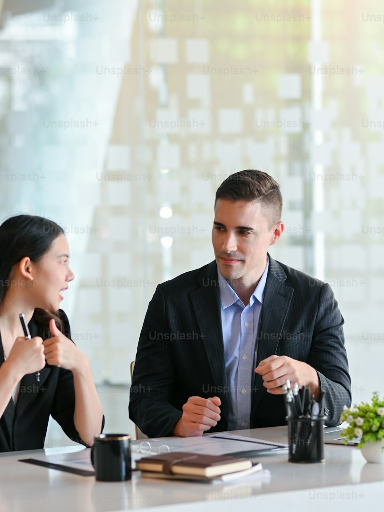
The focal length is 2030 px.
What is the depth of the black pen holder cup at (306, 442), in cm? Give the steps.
Endpoints: (305, 417), (305, 463)
True span ~ 8.9 cm
Apparent span = 463 - 417 = 46 px
Distance = focal length * true span / apparent span = 2030 * 8.9 / 46 = 392.8 cm
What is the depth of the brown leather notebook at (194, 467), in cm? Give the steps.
Endpoints: (135, 462), (251, 468)
True span ~ 21.7 cm
Apparent span = sqrt((251 - 135)**2 + (468 - 462)**2) = 116 px
Distance = focal length * true span / apparent span = 2030 * 21.7 / 116 = 379.8 cm
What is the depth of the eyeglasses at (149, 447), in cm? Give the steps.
Endpoints: (133, 447), (169, 448)
True span ~ 7.4 cm
Apparent span = sqrt((169 - 133)**2 + (448 - 447)**2) = 36 px
Distance = focal length * true span / apparent span = 2030 * 7.4 / 36 = 417.3 cm
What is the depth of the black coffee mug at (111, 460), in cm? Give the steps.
Endpoints: (111, 433), (111, 482)
True span ~ 9.2 cm
Apparent span = 482 - 433 = 49 px
Distance = focal length * true span / apparent span = 2030 * 9.2 / 49 = 381.1 cm
